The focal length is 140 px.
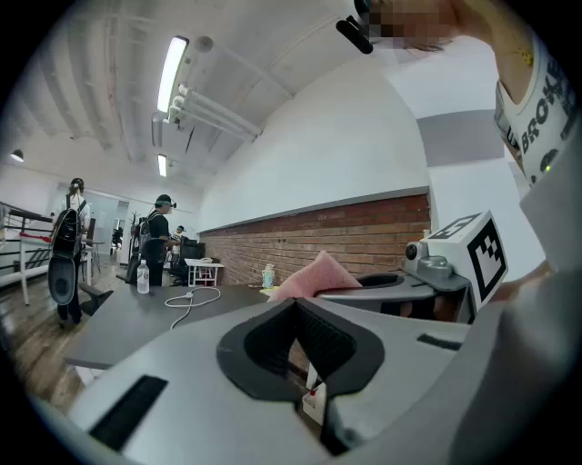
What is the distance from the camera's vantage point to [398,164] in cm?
56.0

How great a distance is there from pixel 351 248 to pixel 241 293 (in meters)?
0.851

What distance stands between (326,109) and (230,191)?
6.355ft

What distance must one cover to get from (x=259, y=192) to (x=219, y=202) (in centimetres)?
163.8

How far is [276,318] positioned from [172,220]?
5.550m

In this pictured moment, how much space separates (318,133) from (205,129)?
251.5cm

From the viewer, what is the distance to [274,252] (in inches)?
53.09

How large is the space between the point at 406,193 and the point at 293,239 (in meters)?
0.883

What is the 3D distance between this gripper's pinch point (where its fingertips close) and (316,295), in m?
0.021

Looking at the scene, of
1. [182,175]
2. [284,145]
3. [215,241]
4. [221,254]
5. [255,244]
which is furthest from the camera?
[182,175]

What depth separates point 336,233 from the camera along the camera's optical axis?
2.997 feet

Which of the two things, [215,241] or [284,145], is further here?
[215,241]

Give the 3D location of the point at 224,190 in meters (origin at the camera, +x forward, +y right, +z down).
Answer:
(2.578, -1.365, -0.835)

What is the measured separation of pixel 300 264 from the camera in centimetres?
109.3

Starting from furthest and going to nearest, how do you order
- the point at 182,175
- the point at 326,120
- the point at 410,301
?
the point at 182,175
the point at 326,120
the point at 410,301

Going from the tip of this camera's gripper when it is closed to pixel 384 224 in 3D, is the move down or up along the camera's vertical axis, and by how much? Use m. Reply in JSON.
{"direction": "up", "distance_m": 0.090}

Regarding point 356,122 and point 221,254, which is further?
point 221,254

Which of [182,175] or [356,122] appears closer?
[356,122]

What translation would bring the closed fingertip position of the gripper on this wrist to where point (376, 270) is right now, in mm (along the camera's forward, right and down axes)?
(591, 477, 171)

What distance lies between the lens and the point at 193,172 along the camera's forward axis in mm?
3585

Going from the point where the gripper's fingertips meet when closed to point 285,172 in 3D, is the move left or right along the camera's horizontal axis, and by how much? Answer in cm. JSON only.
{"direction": "left", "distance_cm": 6.5}

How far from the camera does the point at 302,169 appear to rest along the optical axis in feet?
3.458

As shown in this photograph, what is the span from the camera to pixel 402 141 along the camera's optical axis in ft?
1.784

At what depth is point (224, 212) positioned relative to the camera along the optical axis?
2313 millimetres

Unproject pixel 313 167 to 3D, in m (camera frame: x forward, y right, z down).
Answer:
(0.972, 0.165, -0.479)

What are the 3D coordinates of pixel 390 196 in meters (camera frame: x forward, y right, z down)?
(0.642, 0.539, -0.188)

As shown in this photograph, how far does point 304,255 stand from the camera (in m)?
1.083
